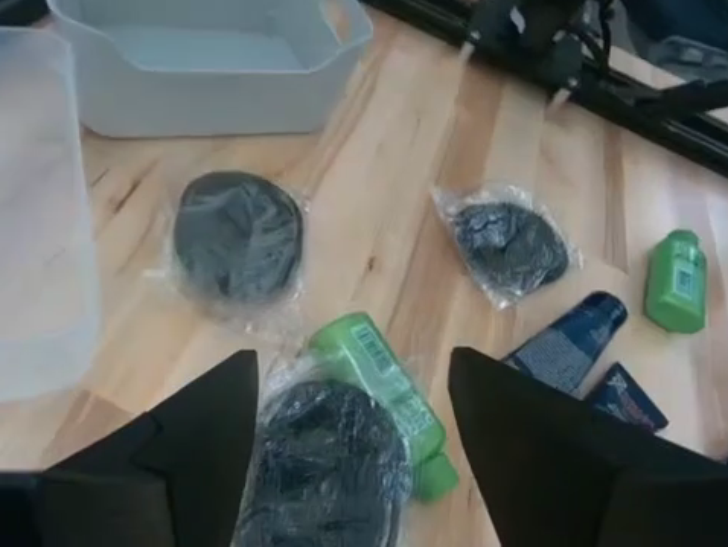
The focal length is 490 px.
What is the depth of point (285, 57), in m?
0.419
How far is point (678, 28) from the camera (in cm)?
164.0
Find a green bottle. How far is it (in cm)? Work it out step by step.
Pixel: (376, 378)
Edge pixels: (332, 323), (451, 489)
Span in pixels = √((451 − 332)² + (489 − 323)²) = 204 px
Physical span ≈ 9.7 cm
Distance from the camera = focal length × physical span / span in pixels = 490 × 9.7 / 204 = 23.3 cm
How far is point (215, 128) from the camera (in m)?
0.340
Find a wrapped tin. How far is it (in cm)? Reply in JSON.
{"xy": [320, 454], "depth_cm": 21.7}
